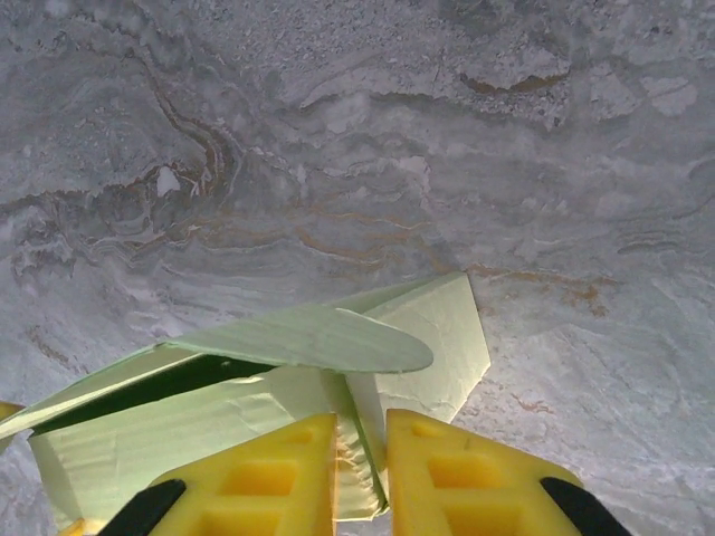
What's the length of the vector from pixel x=118, y=70 to pixel x=296, y=465?
(A) 311 mm
(B) 1342 mm
(C) 645 mm
Answer: A
Tell me the distance from the viewpoint to pixel x=296, y=465.
(A) 146 mm
(B) 70 mm
Answer: B
Checking: how far is pixel x=393, y=68 from pixel x=555, y=199?
(A) 28 mm
(B) 89 mm
(C) 50 mm
Answer: B
distance camera pixel x=457, y=362
(A) 146 mm
(B) 73 mm
Answer: A
How distant is pixel x=385, y=136 from pixel x=57, y=72?
(A) 141 mm
(B) 201 mm
(C) 287 mm
(D) 99 mm
Answer: C
